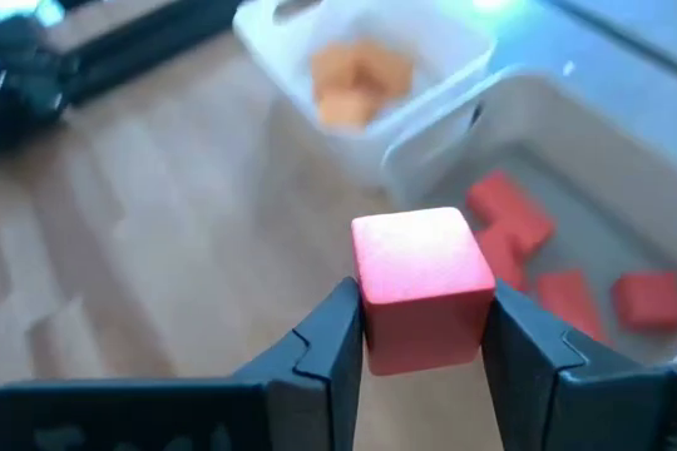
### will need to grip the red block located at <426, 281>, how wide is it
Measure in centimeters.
My estimate is 3.0cm.

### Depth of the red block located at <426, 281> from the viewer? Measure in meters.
It's about 0.093m away.

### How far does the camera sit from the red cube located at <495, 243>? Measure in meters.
Maybe 0.274m.

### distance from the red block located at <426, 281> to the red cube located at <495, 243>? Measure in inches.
roughly 7.6in

